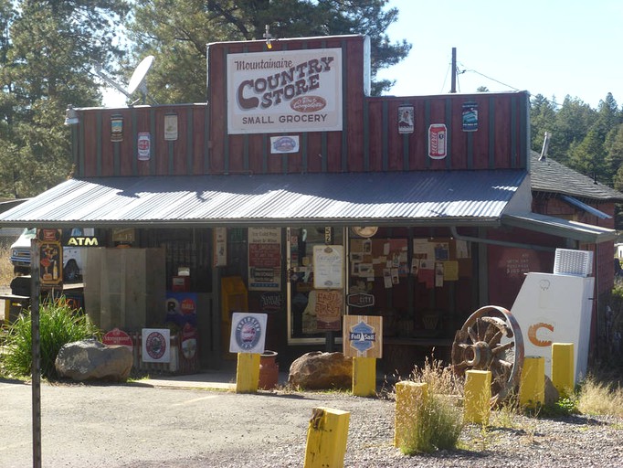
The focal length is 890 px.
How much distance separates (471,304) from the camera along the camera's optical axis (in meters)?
14.9

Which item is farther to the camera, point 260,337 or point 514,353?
point 260,337

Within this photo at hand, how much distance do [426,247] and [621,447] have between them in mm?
7472

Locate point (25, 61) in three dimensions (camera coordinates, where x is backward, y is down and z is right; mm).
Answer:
(-38219, -7371, -12260)

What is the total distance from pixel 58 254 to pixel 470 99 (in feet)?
24.5

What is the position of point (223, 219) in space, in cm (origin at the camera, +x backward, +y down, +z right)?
(-1314, -21, -130)

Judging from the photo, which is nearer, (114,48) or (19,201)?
(19,201)

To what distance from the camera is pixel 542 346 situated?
1204cm

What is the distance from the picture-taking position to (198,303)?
50.7 feet

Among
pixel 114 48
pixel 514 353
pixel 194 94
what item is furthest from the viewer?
pixel 114 48

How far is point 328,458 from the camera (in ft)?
22.0

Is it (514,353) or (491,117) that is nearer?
(514,353)

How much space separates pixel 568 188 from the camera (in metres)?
19.7

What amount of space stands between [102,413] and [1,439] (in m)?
1.36

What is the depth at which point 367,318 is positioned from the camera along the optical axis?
37.9 feet

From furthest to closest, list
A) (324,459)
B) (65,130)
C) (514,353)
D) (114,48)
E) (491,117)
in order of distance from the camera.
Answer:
(114,48)
(65,130)
(491,117)
(514,353)
(324,459)

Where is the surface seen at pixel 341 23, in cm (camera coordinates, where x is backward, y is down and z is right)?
(-2917, -688, 97)

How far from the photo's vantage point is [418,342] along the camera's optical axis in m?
14.1

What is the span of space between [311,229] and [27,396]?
583 centimetres

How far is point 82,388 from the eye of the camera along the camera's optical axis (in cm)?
1166

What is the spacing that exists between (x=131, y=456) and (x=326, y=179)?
7.86 meters

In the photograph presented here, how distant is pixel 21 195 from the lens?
4081 cm

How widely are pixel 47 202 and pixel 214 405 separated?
6.60 metres
